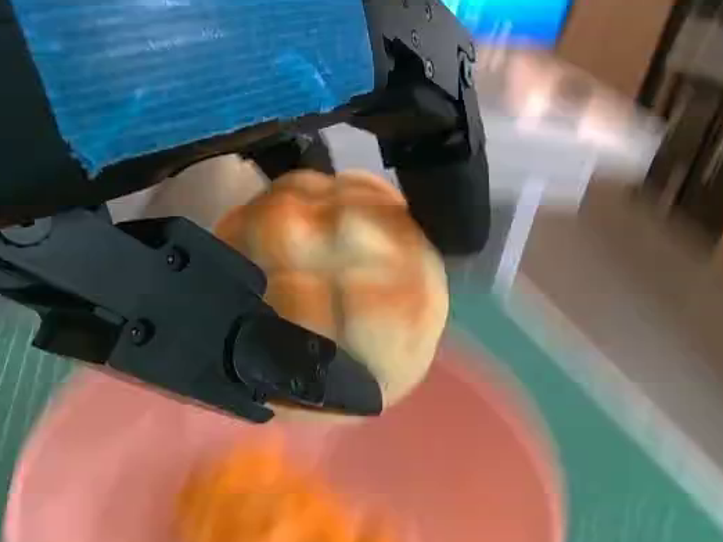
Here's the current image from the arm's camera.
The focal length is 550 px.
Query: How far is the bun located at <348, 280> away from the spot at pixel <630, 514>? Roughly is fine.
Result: Around 27 cm.
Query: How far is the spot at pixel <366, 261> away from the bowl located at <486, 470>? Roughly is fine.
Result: Around 15 cm.
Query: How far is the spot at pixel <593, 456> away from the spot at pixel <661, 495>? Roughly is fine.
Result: Around 4 cm.
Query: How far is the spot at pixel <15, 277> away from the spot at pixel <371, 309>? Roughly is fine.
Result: Around 8 cm.
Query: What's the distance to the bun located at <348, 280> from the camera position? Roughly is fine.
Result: Around 13 cm.
